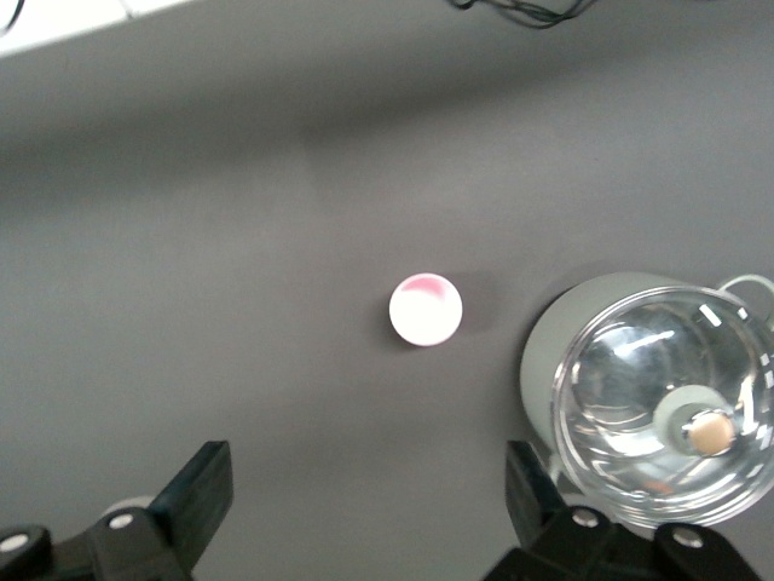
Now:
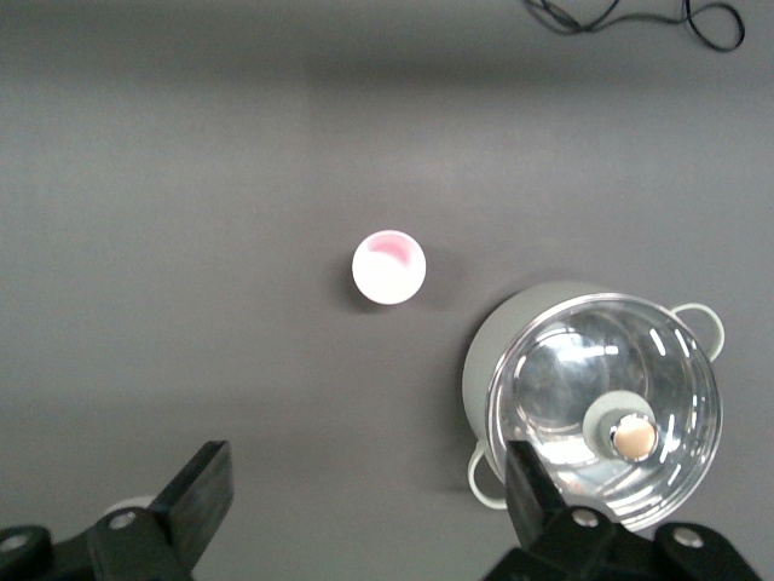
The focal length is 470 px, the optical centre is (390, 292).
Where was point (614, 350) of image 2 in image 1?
[671, 335]
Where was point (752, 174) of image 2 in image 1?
out of view
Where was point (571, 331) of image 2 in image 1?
[622, 324]
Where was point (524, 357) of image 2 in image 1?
[579, 360]
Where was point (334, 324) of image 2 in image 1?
[385, 368]
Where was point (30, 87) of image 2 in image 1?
[57, 217]
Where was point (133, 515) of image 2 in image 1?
on the gripper
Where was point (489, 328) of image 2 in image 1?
[536, 340]
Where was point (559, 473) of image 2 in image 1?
[640, 468]
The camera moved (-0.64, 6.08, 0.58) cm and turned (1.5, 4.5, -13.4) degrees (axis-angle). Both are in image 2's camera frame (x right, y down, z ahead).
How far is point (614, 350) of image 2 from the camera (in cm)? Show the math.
Same point in image 1: (671, 335)
Lens distortion: small
With the camera's turn undone = (671, 335) rotated by (-1.5, -4.5, 13.4) degrees = (606, 403)
Parallax in y = 403 - 350 = 53 px
Pixels from centre = 403 - 292 = 111 px
Depth = (focal length * move down - pixels from centre * move ahead) / parallax = (470 * 6.08 - 111 * 0.58) / 53 = (2857.6 - 64.38) / 53 = 2793.22 / 53 = 52.7 cm
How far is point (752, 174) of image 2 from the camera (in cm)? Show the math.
Same point in image 1: out of view, so can't triangulate
Depth by eye: about 57.9 cm
